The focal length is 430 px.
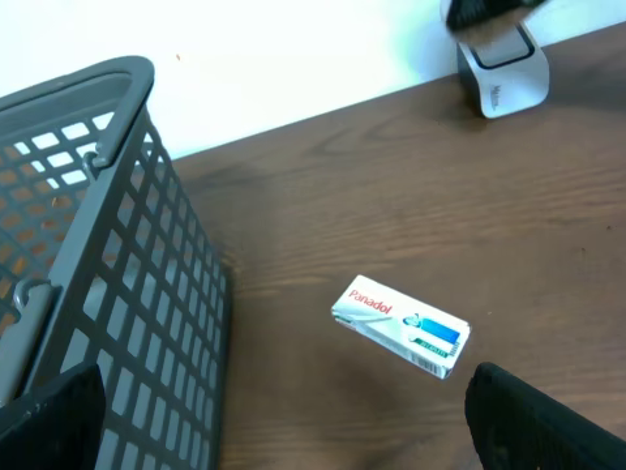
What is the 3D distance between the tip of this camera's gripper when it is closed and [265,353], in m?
0.367

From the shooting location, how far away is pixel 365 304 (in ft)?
1.385

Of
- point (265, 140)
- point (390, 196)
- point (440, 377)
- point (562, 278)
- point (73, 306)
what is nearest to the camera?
point (73, 306)

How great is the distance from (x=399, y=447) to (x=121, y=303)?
25.4 centimetres

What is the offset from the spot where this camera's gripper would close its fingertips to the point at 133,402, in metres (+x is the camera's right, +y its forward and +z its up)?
(-0.100, 0.151, -0.067)

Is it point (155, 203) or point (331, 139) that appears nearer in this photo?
point (155, 203)

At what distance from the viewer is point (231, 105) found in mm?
700

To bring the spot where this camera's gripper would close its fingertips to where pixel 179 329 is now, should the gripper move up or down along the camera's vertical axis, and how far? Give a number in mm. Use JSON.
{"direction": "down", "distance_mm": 41}

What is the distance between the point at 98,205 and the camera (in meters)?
0.228

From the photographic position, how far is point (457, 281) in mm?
446

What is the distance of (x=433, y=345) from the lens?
0.372m

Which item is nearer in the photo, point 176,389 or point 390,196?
point 176,389

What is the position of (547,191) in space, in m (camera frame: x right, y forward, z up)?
(0.261, 0.489, 0.049)

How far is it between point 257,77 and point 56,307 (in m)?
0.561

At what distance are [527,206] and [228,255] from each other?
362 millimetres

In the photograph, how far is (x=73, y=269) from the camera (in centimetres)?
19.9

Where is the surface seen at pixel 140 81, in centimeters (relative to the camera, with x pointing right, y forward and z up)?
(-13.0, 30.9, 11.5)

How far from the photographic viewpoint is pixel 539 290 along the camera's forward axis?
1.364ft

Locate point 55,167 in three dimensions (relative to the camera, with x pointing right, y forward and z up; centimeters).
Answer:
(-26.0, 40.9, 6.8)

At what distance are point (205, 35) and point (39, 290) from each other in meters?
0.536

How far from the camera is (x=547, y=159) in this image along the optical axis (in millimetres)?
518

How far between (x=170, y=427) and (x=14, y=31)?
24.30 inches

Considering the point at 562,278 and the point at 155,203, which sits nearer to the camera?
the point at 155,203

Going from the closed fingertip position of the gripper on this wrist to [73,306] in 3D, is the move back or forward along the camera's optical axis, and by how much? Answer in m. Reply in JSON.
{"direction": "forward", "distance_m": 0.101}

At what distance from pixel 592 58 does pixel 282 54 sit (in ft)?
1.456

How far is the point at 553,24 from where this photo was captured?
64.6 cm

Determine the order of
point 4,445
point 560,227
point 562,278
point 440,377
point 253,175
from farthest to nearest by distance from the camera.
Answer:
point 253,175, point 560,227, point 562,278, point 440,377, point 4,445
